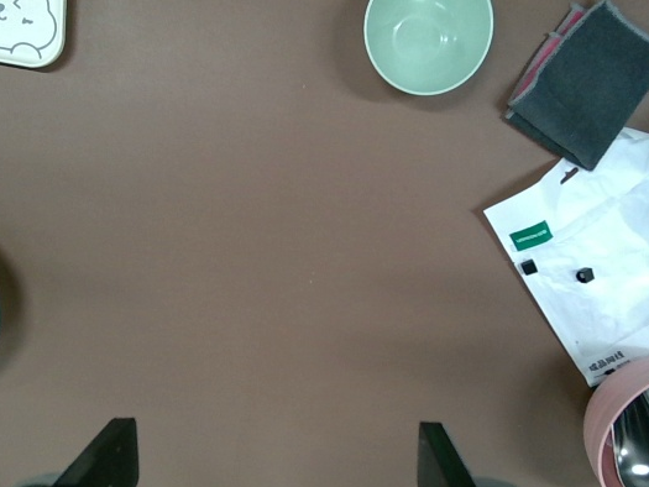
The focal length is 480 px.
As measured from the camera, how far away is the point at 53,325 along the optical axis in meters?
0.562

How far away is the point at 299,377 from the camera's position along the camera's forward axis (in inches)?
22.90

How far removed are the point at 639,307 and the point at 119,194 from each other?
61.7 centimetres

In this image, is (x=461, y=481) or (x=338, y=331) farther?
(x=338, y=331)

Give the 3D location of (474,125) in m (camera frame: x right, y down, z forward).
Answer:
(0.162, -0.127, 0.525)

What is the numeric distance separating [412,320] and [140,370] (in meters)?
0.336

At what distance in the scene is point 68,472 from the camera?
0.113m

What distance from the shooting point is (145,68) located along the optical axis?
50.5 cm

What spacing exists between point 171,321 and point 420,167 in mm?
340

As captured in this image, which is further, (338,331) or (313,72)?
(338,331)

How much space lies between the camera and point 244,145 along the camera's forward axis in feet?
1.717

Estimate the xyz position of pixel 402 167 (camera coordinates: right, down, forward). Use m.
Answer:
(0.085, -0.083, 0.532)

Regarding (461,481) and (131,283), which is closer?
(461,481)

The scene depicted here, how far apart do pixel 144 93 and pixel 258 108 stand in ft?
0.406

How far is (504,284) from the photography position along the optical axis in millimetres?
562

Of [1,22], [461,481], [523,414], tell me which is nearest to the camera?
[461,481]

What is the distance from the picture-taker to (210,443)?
598mm

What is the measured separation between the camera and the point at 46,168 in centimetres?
52.4

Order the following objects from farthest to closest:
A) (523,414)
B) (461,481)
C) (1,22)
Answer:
(523,414) → (1,22) → (461,481)

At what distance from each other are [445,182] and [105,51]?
390mm

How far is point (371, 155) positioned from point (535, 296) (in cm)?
25.5

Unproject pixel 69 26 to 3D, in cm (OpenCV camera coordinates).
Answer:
(-26.5, -22.6, 49.5)

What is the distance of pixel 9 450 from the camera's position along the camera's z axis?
1.954 feet
